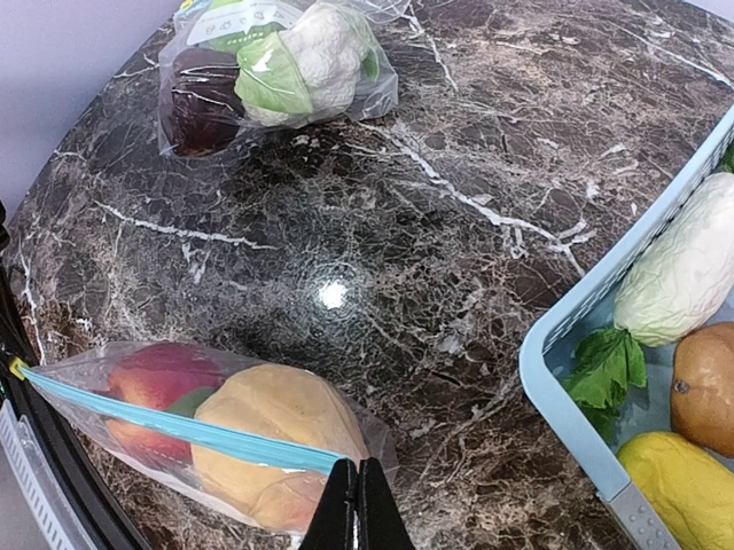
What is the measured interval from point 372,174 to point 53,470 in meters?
0.396

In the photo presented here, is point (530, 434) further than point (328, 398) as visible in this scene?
Yes

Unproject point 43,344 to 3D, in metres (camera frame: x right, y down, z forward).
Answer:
(-0.342, 0.075, 0.330)

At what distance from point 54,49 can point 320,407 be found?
28.12 inches

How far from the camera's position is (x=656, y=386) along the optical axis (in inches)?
6.45

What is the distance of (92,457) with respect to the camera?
258 millimetres

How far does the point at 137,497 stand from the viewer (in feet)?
0.768

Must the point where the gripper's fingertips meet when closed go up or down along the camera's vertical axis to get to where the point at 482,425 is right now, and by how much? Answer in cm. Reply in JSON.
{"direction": "down", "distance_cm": 2.8}

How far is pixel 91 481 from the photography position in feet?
0.823

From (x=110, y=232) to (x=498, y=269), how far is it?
0.363 metres

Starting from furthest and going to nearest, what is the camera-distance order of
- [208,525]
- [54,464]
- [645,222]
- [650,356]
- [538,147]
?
1. [54,464]
2. [538,147]
3. [208,525]
4. [650,356]
5. [645,222]

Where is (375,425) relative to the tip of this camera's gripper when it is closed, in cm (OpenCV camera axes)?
(1.0, 3.2, 11.6)

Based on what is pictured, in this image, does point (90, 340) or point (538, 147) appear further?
point (90, 340)

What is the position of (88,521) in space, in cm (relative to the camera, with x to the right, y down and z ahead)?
(-22.9, 21.1, 23.6)

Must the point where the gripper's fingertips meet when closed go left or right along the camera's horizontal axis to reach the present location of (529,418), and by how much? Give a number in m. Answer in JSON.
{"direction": "right", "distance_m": 0.092}

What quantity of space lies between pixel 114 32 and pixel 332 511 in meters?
0.782

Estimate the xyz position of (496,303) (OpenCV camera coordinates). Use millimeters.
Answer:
(80, 16, 215)

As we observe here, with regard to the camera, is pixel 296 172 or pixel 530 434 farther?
pixel 296 172

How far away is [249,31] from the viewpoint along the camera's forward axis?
0.735ft

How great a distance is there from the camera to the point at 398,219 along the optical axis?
0.253 m

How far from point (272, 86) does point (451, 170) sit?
0.430 feet

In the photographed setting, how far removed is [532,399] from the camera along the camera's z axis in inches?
4.54

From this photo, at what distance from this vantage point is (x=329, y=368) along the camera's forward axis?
0.231 m

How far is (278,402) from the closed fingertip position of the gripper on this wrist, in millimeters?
66

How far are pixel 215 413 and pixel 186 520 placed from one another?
0.144 meters

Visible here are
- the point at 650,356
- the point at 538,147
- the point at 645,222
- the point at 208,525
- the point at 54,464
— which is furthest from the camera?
the point at 54,464

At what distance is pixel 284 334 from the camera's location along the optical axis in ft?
0.813
